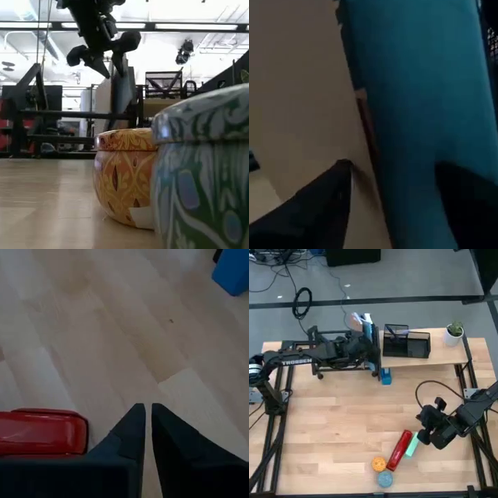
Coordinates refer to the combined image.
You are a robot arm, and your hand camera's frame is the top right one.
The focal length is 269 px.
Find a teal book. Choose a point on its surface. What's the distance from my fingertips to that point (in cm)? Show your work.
Where the fingertips would meet: at (394, 172), depth ≈ 11.0 cm
Teal book: at (422, 98), depth ≈ 9.2 cm
Forward = object depth − fingertip depth = 9.2 − 11.0 = -1.8 cm
Right of the fingertips ≈ 0.8 cm
Down from the fingertips ≈ -2.8 cm
Distance = √(forward² + right² + down²) = √((-1.8)² + 0.8² + (-2.8)²) = 3.4 cm
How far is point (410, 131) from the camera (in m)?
0.10
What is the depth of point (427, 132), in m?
0.10
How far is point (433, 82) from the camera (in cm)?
9.2
